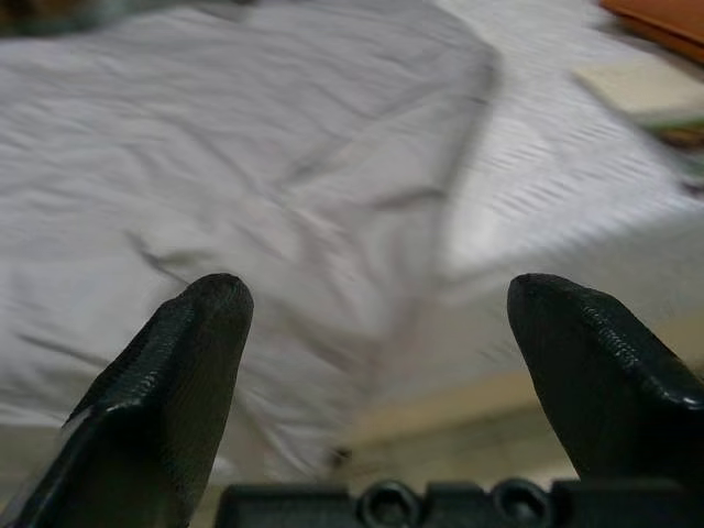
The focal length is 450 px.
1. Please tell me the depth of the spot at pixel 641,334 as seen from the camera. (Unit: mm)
68 millimetres
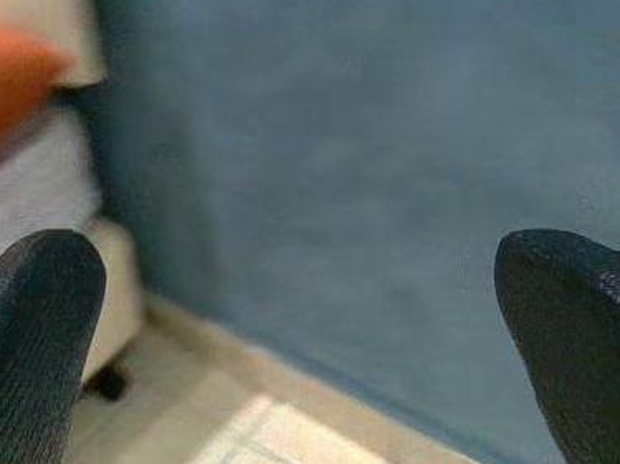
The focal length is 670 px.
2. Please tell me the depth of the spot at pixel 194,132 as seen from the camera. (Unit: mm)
810 millimetres
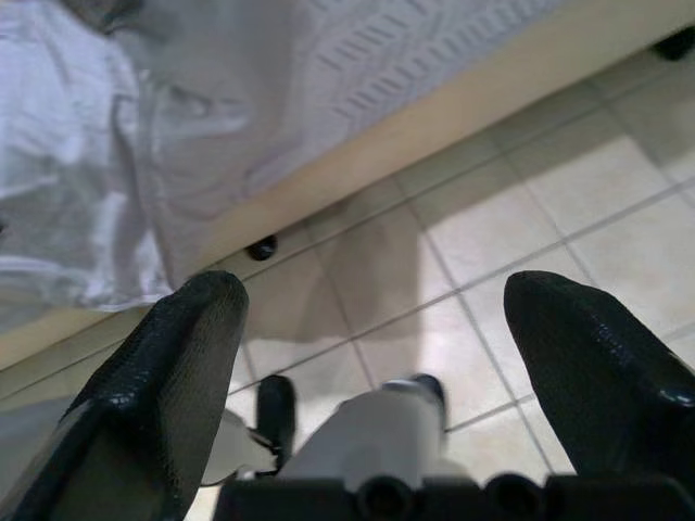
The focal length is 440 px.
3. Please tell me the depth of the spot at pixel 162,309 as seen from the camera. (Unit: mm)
78 millimetres
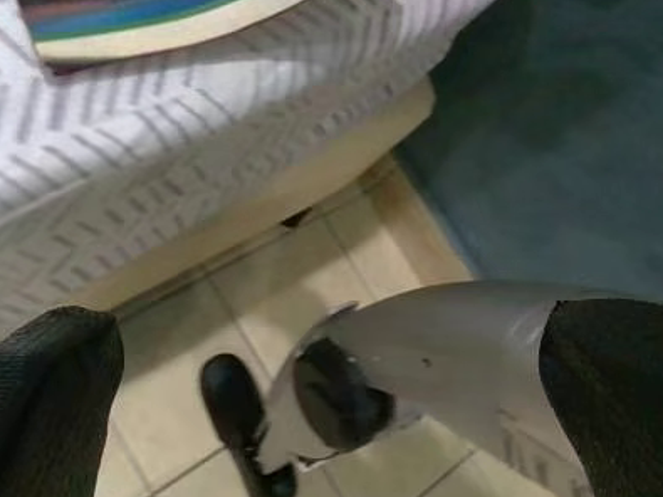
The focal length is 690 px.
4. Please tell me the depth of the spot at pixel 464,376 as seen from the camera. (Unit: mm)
367 millimetres
